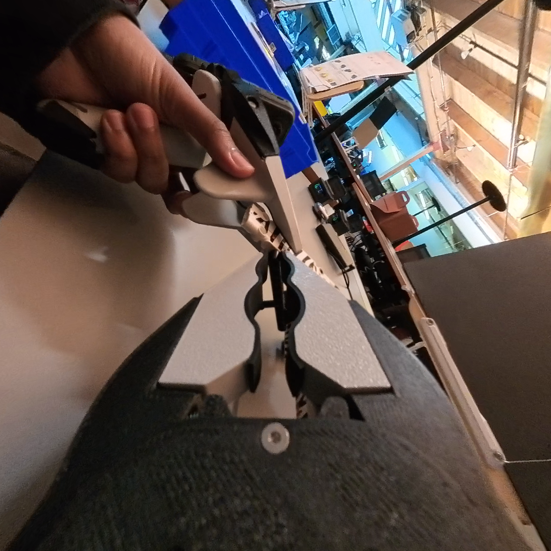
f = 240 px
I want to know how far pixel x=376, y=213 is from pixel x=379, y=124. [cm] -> 100
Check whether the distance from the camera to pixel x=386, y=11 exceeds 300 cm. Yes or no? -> yes
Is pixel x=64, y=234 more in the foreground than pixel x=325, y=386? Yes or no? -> no
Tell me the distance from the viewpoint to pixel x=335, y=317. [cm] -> 9
